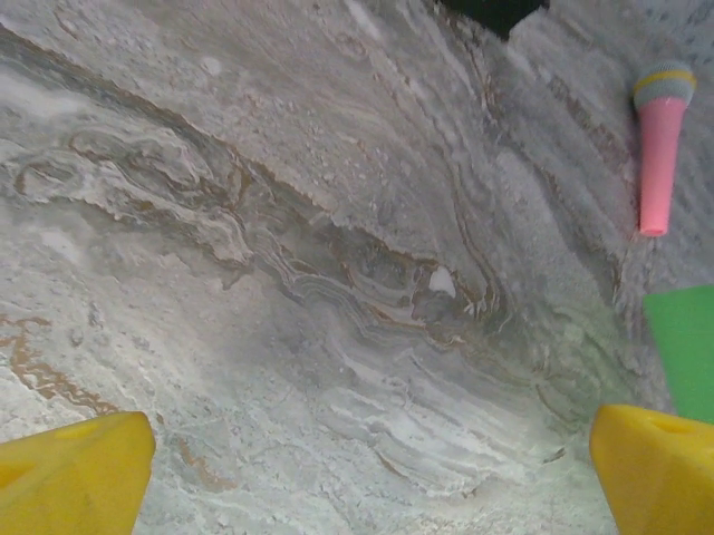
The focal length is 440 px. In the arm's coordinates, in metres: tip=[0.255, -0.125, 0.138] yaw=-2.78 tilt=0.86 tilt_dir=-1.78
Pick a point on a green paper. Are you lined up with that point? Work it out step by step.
Green paper: at (681, 317)
Going straight down, the gripper lands at: (221, 404)
Gap right in the image ≈ 0.320 m
Gap up in the image ≈ 0.054 m
Image right, in the arm's axes = (cos(yaw), sin(yaw)) = (cos(-2.78), sin(-2.78)) = (-0.935, -0.354)
Image up, in the arm's axes = (-sin(yaw), cos(yaw)) = (0.354, -0.935)
Move = gap right × image right + gap up × image up = 0.320 × (-0.935, -0.354) + 0.054 × (0.354, -0.935) = (-0.280, -0.164) m
Goal = tip + move = (0.255, -0.125) + (-0.280, -0.164) = (-0.025, -0.289) m
Distance to move = √((-0.280)² + (-0.164)²) = 0.324 m
Lined up (within 0.02 m)? 0.324 ≥ 0.02, so no
